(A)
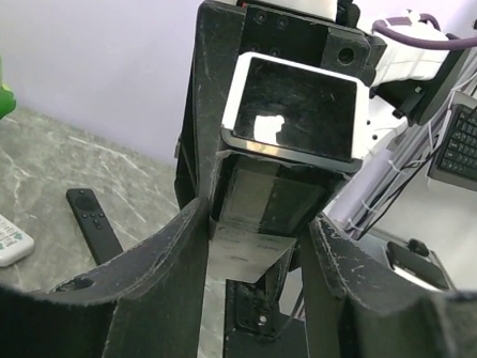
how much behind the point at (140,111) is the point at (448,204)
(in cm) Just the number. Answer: 18.9
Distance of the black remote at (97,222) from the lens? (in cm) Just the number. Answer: 60.1
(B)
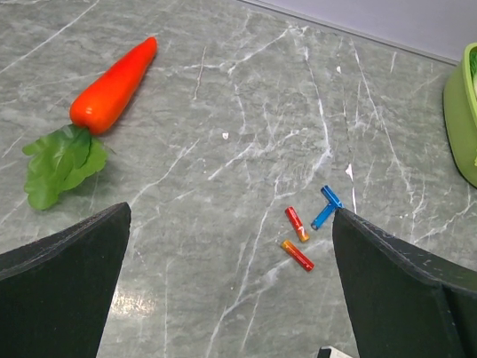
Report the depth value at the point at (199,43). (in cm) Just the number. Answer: 51.3
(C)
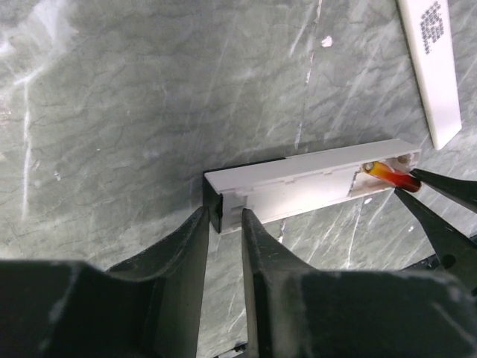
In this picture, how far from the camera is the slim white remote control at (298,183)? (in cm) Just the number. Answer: 15.7
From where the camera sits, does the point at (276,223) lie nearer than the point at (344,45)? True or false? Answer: False
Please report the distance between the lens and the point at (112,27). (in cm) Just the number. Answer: 10.5
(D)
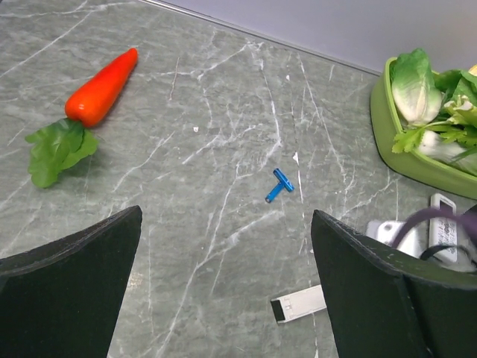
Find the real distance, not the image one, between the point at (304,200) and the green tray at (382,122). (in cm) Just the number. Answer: 24.4
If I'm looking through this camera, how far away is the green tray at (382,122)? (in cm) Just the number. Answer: 56.5
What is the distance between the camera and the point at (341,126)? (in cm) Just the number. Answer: 58.1
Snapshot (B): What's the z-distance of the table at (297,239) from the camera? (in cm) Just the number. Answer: 40.6
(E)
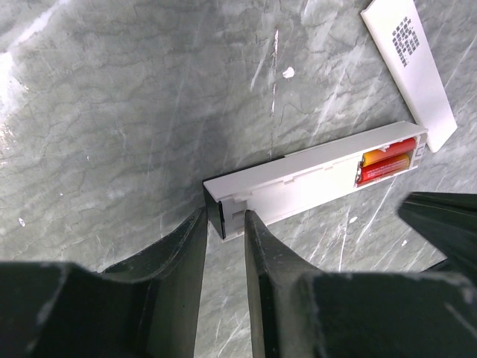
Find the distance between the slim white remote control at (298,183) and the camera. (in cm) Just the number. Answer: 15.5
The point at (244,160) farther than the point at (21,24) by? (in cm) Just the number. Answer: 6.6
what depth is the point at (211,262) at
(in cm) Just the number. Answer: 18.8
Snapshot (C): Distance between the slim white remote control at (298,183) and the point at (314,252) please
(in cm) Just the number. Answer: 10.9
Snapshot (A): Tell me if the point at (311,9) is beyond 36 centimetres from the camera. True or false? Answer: False
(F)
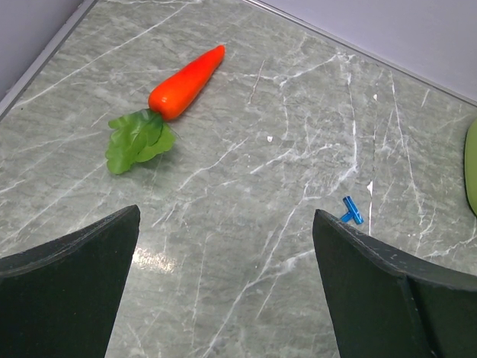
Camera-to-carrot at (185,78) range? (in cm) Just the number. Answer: 40.9
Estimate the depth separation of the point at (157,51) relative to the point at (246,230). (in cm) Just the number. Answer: 7.6
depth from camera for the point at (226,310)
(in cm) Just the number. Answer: 33.8
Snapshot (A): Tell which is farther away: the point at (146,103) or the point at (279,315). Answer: point at (146,103)
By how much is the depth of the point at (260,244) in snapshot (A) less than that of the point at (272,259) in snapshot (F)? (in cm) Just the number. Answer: 23.7
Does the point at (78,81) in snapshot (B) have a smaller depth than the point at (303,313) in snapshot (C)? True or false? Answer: False
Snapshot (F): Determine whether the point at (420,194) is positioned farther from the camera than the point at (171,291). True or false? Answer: True
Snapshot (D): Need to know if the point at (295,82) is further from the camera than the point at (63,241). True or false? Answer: True
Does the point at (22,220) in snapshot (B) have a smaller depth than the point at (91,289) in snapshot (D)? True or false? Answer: False
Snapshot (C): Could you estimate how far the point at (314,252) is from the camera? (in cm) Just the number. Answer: 24.4
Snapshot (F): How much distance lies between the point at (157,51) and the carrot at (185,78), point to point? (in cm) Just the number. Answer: 9.3
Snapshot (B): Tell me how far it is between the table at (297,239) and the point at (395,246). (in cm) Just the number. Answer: 31.2
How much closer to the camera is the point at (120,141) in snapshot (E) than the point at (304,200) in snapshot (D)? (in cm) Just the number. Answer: 34.1
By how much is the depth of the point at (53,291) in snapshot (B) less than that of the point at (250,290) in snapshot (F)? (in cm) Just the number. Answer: 26.3
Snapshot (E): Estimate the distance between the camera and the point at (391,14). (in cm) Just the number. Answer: 15.8
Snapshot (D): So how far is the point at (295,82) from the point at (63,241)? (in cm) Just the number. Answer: 57.8
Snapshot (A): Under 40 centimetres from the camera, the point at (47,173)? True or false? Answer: False
